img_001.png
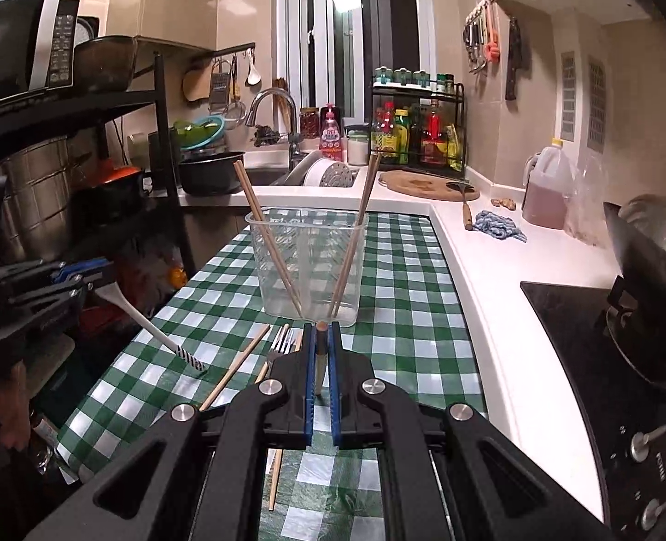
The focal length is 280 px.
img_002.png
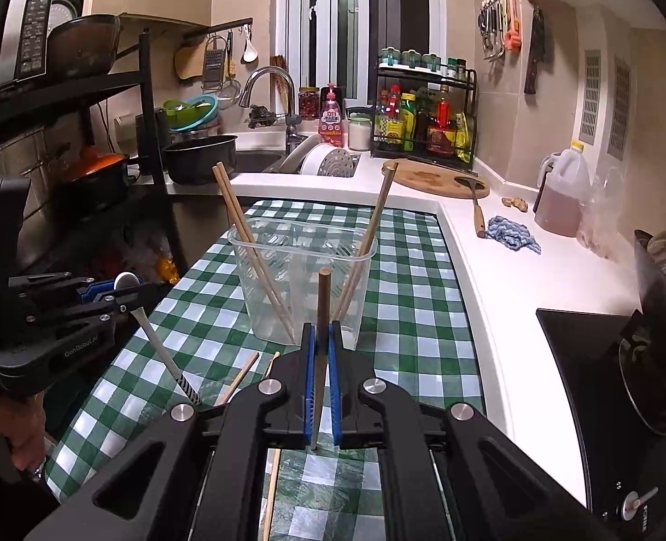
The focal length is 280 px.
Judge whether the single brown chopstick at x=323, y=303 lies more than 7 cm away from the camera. Yep
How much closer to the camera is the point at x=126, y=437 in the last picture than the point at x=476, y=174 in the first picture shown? 67.4 cm
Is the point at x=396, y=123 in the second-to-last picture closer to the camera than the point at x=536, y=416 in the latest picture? Nope
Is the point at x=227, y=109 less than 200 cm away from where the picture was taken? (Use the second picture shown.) Yep
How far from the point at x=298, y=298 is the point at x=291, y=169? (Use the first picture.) 91.9 cm
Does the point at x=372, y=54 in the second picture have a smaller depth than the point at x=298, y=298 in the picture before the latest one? Nope
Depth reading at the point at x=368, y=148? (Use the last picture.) 107.9 cm
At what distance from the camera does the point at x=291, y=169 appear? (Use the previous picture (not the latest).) 116.3 cm
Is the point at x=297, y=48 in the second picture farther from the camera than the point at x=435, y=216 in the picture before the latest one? Yep
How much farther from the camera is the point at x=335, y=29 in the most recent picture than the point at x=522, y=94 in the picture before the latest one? 34.3 cm
